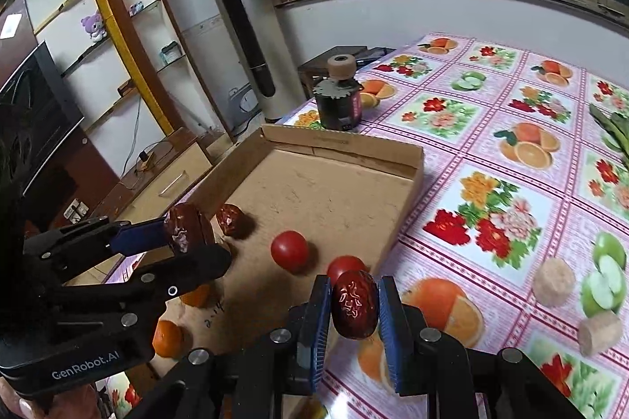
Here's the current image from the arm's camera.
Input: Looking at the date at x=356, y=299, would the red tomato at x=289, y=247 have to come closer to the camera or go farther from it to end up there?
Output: Closer.
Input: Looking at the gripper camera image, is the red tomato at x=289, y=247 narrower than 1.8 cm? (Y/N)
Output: N.
